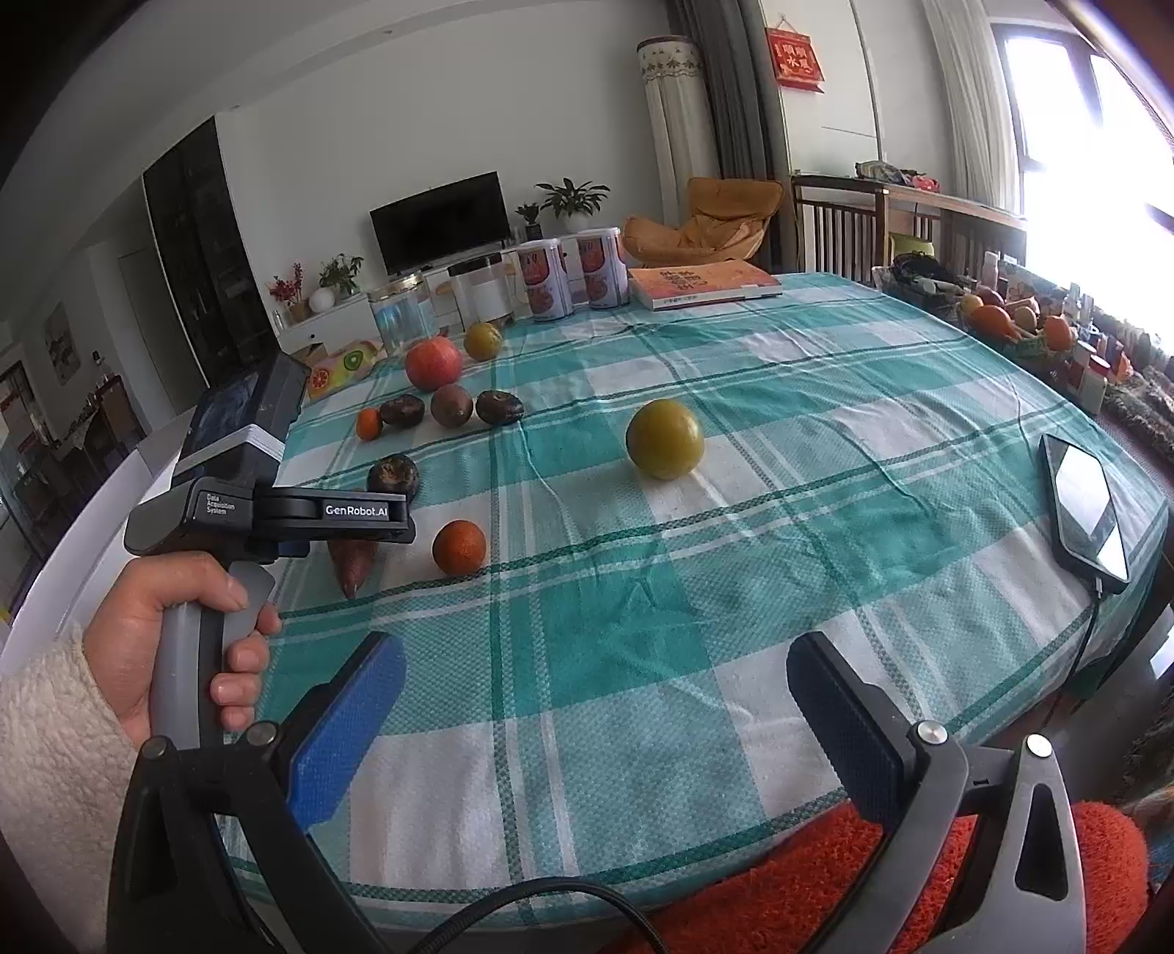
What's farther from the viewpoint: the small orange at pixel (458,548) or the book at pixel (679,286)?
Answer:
book
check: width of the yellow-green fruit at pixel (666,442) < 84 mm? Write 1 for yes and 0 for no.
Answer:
1
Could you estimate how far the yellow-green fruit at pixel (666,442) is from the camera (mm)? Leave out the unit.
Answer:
270
